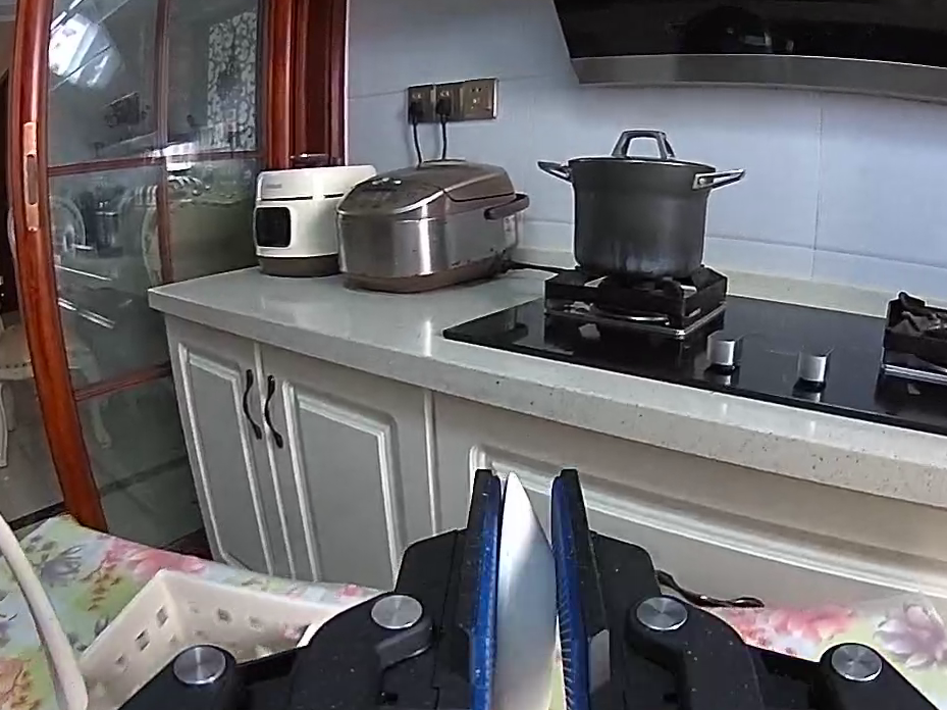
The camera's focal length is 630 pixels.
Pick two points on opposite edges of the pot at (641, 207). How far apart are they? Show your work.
True size ≈ 25.6 cm
Edge pixels: (538, 162), (703, 237)
Apparent size = √((703 − 538)² + (237 − 162)²) = 181 px
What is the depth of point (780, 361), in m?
0.683
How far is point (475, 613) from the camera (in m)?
0.082
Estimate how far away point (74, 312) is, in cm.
115.5
